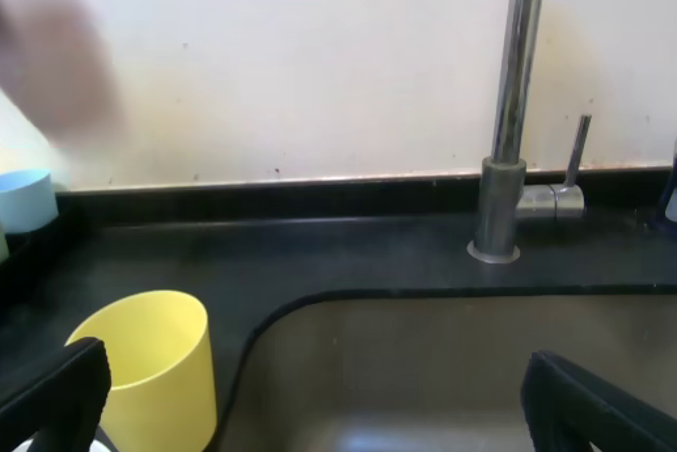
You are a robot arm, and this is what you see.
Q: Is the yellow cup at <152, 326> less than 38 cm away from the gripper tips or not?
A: Yes.
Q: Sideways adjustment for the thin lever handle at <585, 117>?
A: Right: 20.9 cm.
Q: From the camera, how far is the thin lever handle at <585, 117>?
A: 34.4 cm.
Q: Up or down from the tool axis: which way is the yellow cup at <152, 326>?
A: Down.
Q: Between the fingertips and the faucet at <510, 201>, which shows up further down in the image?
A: The fingertips.
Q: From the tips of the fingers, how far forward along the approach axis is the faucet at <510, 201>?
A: 25.7 cm.
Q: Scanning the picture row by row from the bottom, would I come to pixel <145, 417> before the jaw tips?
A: Yes.
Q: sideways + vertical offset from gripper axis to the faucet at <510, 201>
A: Right: 15.6 cm and down: 8.4 cm.
